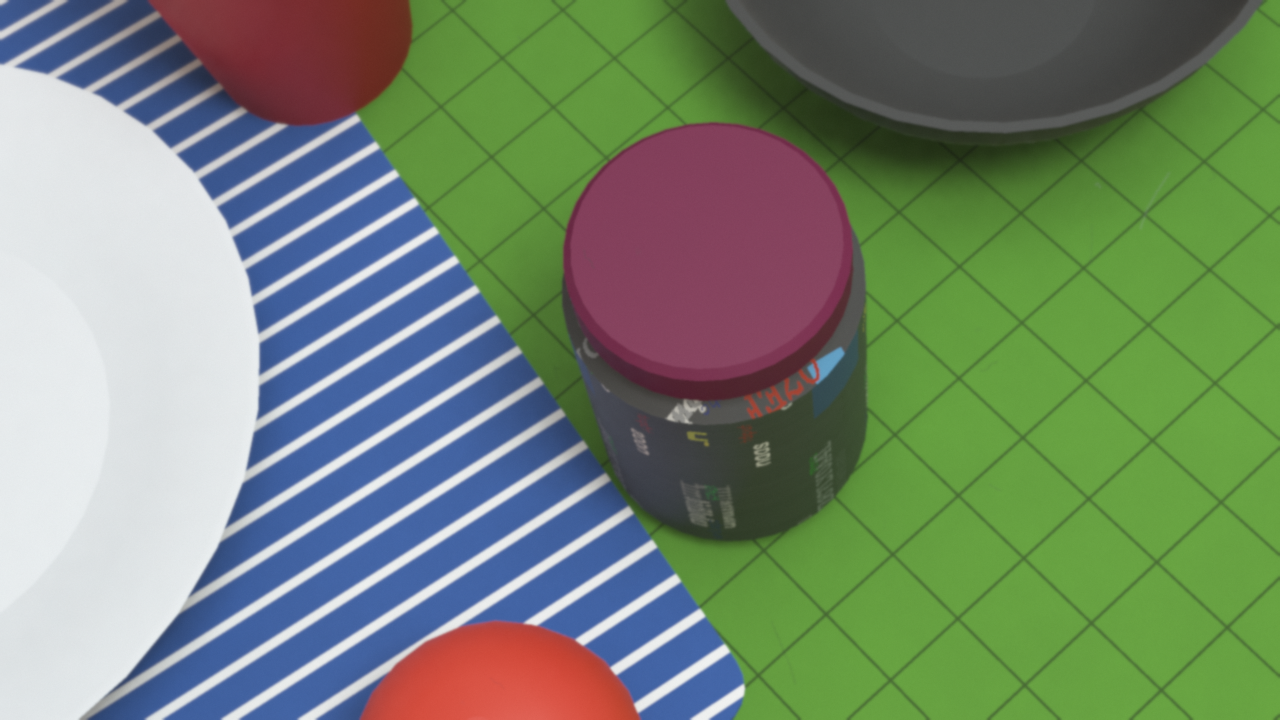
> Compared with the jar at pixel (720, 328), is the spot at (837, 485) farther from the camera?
Yep
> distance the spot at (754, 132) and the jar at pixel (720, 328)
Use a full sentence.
Measured point to point, the spot at (754, 132) and the jar at pixel (720, 328) are 4.9 centimetres apart.
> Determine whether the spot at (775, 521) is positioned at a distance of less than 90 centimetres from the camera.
Yep
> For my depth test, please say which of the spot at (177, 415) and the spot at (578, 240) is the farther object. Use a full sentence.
Depth comparison of the spot at (177, 415) and the spot at (578, 240): the farther is the spot at (177, 415).
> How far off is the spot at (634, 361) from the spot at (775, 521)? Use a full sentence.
The distance from the spot at (775, 521) to the spot at (634, 361) is 9.2 centimetres.
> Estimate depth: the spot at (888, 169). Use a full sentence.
Along the camera's viewing axis, the spot at (888, 169) is 58.2 centimetres out.
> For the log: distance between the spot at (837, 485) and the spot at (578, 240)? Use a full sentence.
The real-world distance between the spot at (837, 485) and the spot at (578, 240) is approximately 11.1 centimetres.
